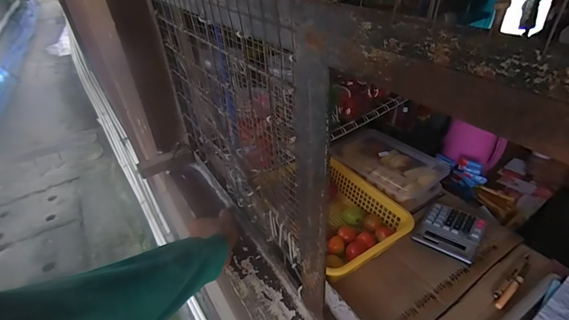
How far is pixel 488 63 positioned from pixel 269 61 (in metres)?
0.22

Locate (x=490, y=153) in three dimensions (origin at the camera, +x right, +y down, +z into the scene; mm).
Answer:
(634, -19, 996)

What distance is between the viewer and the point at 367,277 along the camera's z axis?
0.59 meters

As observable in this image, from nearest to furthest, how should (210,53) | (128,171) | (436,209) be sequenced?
(210,53), (436,209), (128,171)

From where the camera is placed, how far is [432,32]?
16.3cm

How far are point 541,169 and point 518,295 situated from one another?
754mm

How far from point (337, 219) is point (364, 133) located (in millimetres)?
266

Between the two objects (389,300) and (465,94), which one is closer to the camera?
(465,94)

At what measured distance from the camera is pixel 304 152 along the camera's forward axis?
12.73 inches

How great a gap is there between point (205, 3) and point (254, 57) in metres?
0.11

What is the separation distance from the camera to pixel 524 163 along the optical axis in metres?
1.21

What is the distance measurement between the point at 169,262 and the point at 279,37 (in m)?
0.33

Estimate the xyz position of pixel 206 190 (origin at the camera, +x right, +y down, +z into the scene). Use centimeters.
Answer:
(-20.3, 8.0, 83.9)

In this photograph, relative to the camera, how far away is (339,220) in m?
0.70

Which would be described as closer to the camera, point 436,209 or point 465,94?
point 465,94

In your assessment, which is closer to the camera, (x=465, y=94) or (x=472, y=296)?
(x=465, y=94)

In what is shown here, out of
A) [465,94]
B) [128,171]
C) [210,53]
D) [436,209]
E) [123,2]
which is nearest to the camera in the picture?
[465,94]

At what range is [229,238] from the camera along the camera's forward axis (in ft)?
1.81

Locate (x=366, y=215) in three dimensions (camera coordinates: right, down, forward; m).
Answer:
(0.176, 0.119, 0.692)

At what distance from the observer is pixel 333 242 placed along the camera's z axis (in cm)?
63.7

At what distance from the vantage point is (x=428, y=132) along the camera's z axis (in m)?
1.31

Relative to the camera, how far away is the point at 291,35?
274 mm
